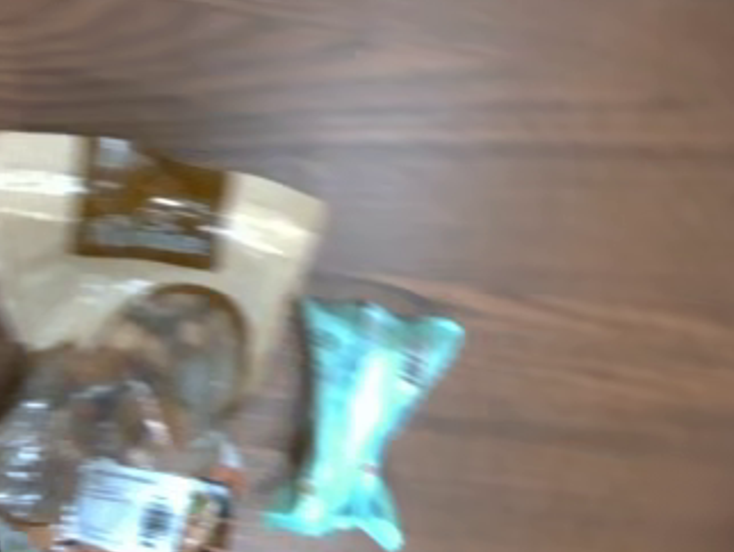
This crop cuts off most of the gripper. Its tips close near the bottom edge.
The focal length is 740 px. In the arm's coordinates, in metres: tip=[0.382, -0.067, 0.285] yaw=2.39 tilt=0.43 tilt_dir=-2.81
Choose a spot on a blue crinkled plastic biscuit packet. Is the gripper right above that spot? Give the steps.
Blue crinkled plastic biscuit packet: at (384, 354)
Where the gripper would land: (242, 291)
Error right in the picture: about 0.067 m
Error up in the picture: about -0.031 m
Picture right, in the arm's axes = (cos(yaw), sin(yaw)) = (cos(2.39), sin(2.39)) = (-0.731, 0.683)
Picture up, in the arm's axes = (-sin(yaw), cos(yaw)) = (-0.683, -0.731)
Move = error right * picture right + error up * picture up = 0.067 * (-0.731, 0.683) + (-0.031) * (-0.683, -0.731) = (-0.028, 0.068) m
Goal = tip + move = (0.382, -0.067) + (-0.028, 0.068) = (0.354, 0.001) m
Distance to move = sqrt((-0.028)^2 + 0.068^2) = 0.074 m
Lined up (within 0.02 m)? 0.074 >= 0.02, so no
